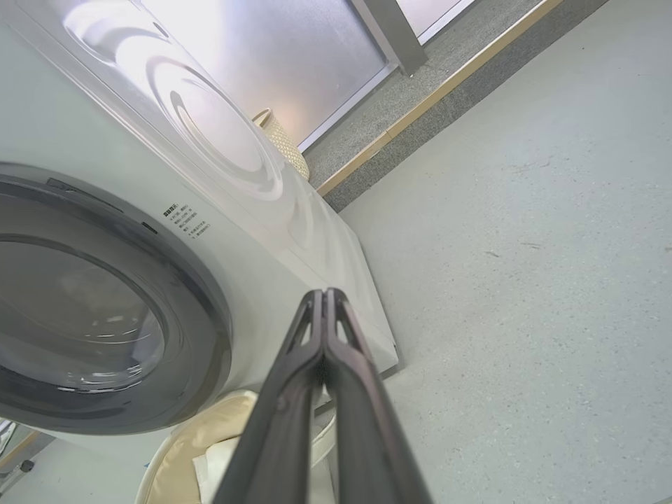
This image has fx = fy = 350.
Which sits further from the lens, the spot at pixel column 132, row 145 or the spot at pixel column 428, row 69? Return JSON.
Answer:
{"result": "spot at pixel column 428, row 69"}
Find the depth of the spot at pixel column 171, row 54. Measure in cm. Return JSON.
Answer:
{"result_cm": 56.1}
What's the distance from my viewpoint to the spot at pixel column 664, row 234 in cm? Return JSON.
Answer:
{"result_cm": 50.2}
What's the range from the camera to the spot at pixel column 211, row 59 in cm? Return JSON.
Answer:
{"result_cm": 110.4}
